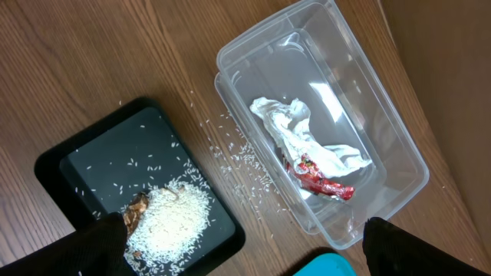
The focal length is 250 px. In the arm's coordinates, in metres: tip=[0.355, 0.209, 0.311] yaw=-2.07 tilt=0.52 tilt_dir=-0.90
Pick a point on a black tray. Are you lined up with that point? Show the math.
Black tray: pixel (116, 141)
Spot straight below the gripper: (203, 162)
Offset right in the image ≈ -0.131 m
Offset up in the image ≈ 0.033 m
Image right, in the arm's axes = (cos(yaw), sin(yaw)) = (cos(-2.07), sin(-2.07)) = (-0.479, -0.878)
Image up, in the arm's axes = (-sin(yaw), cos(yaw)) = (0.878, -0.479)
Move = offset right · image right + offset up · image up = -0.131 · (-0.479, -0.878) + 0.033 · (0.878, -0.479) = (0.092, 0.099) m
Target = tip + move = (0.355, 0.209) + (0.092, 0.099) = (0.447, 0.308) m
Length of the move = √(0.092² + 0.099²) = 0.135 m
Lined up (within 0.02 m)? 0.135 ≥ 0.02, so no
